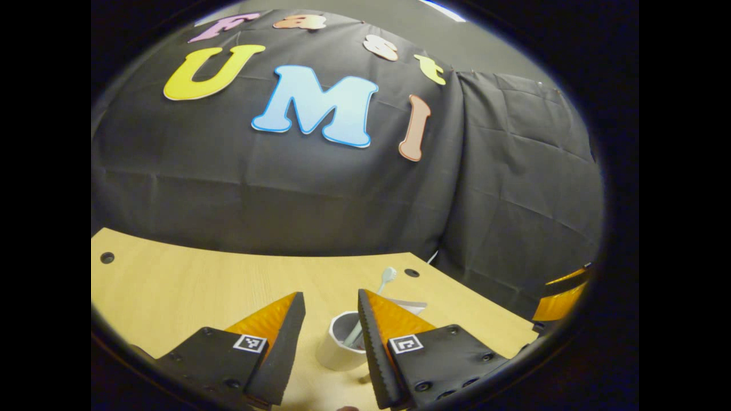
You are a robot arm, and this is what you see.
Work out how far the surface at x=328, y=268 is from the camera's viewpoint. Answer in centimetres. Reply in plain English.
The range from the camera to the surface at x=328, y=268 is 47.0cm.
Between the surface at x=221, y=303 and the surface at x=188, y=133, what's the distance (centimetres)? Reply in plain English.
distance from the surface at x=221, y=303 to the surface at x=188, y=133 is roughly 56.7cm
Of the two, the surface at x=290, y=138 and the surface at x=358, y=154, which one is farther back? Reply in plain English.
For the surface at x=290, y=138 versus the surface at x=358, y=154, the deeper object is the surface at x=358, y=154.
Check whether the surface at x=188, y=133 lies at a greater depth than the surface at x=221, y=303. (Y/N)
Y
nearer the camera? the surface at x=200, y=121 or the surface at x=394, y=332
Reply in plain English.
Measured from the camera, the closer of the surface at x=200, y=121 and the surface at x=394, y=332 is the surface at x=394, y=332.
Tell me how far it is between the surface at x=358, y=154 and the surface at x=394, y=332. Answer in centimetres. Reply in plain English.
The surface at x=394, y=332 lies at a distance from the surface at x=358, y=154 of about 64.7cm.
